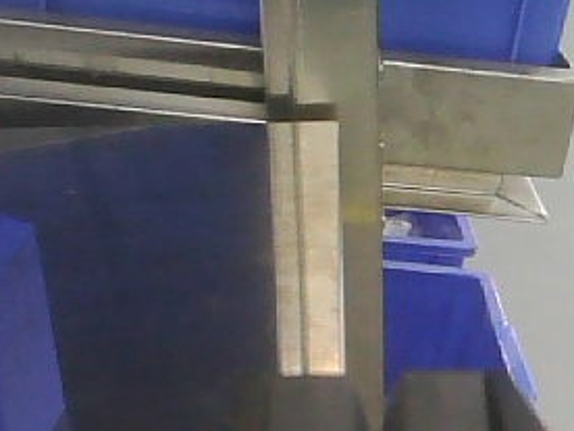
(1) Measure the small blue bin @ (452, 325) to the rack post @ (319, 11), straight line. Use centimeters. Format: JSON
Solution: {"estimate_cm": 71.9}
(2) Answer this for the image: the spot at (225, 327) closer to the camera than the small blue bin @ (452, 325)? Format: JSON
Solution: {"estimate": true}
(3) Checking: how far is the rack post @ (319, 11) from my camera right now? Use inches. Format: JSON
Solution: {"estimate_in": 21.4}
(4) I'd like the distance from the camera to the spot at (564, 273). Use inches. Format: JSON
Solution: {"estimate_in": 68.4}
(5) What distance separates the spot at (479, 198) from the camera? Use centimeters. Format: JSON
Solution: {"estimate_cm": 66.1}
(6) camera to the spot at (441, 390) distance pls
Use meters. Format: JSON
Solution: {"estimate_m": 0.107}
